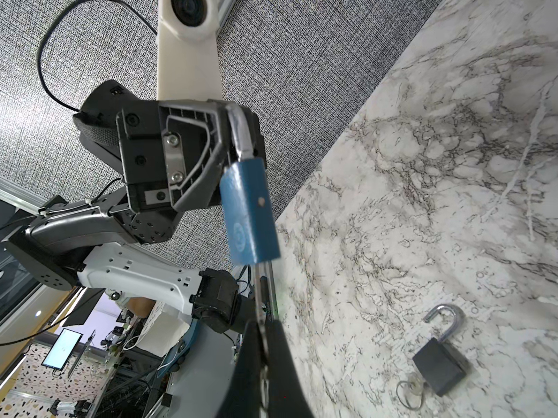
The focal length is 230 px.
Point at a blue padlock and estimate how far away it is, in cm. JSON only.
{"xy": [244, 187], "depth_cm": 8.2}
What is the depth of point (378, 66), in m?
0.61
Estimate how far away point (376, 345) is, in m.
0.26
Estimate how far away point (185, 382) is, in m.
0.66
